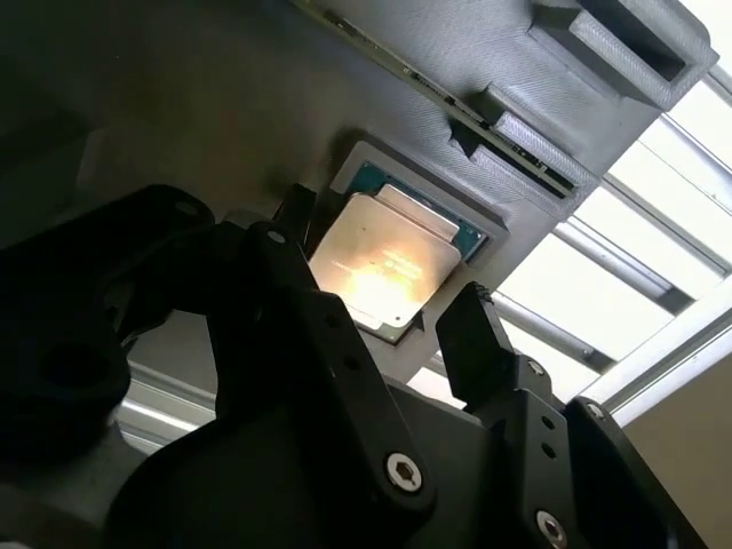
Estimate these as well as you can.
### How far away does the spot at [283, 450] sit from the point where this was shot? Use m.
~0.068 m

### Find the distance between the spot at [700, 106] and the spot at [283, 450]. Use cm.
~16.1 cm

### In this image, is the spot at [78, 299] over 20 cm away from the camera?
no

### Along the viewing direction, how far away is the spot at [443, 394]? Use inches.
~8.3 in

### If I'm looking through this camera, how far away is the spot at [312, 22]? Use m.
~0.123 m

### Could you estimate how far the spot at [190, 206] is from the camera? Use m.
~0.103 m

